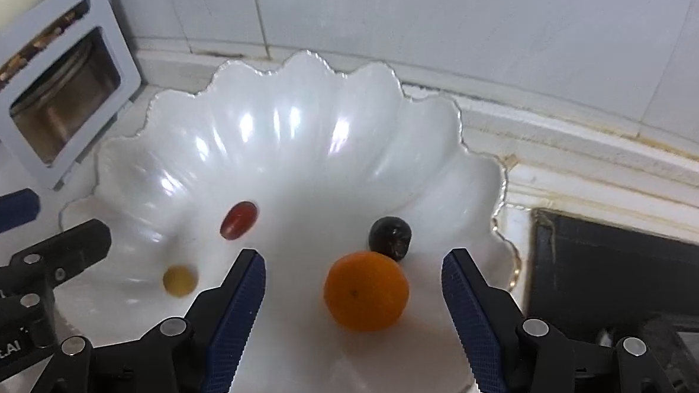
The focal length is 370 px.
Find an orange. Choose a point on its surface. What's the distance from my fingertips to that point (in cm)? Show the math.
Where the fingertips would meet: pixel (355, 257), depth ≈ 12.9 cm
Orange: pixel (366, 287), depth ≈ 18.3 cm
Forward = object depth - fingertip depth = 18.3 - 12.9 = 5.4 cm
Right of the fingertips ≈ 0.6 cm
Down from the fingertips ≈ 3.2 cm
Straight-line distance = √(forward² + right² + down²) = √(5.4² + 0.6² + 3.2²) = 6.3 cm
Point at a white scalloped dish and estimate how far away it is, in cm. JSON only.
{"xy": [329, 151], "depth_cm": 28.8}
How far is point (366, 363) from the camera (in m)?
0.182
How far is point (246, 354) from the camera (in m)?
0.194
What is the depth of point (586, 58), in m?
0.220
